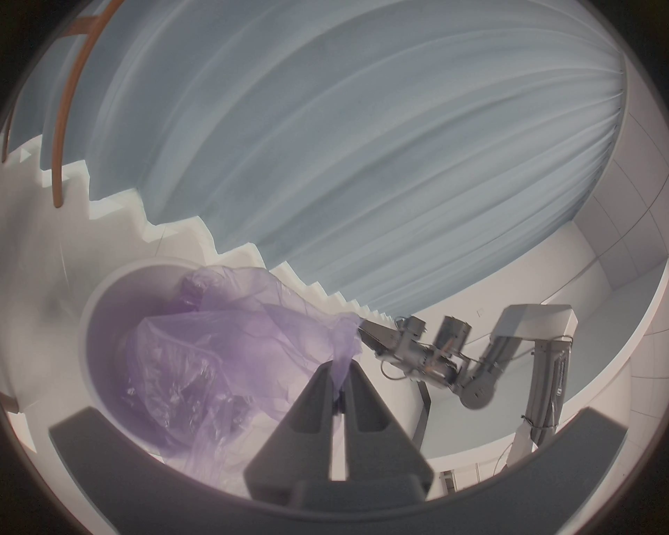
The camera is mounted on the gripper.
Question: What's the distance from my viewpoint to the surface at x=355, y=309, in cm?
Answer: 120.7 cm

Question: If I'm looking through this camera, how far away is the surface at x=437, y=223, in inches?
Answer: 25.6 in

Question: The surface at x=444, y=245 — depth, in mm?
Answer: 808 mm

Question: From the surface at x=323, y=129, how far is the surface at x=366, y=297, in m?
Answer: 0.986 m

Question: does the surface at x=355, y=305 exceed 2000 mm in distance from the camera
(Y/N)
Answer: N

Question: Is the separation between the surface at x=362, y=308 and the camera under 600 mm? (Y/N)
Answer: N

